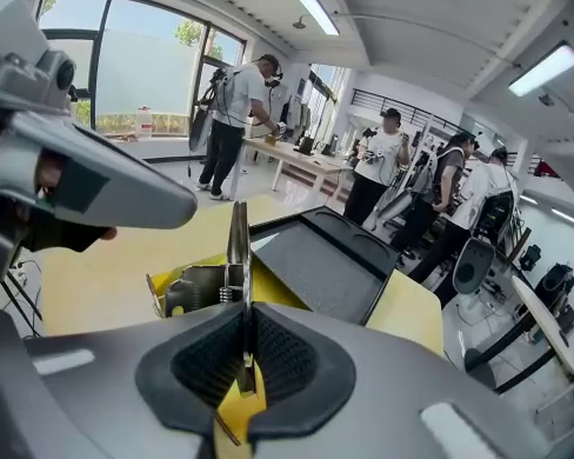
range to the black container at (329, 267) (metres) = 0.42
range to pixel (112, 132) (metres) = 2.49
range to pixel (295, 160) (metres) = 2.15
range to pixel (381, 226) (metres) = 4.29
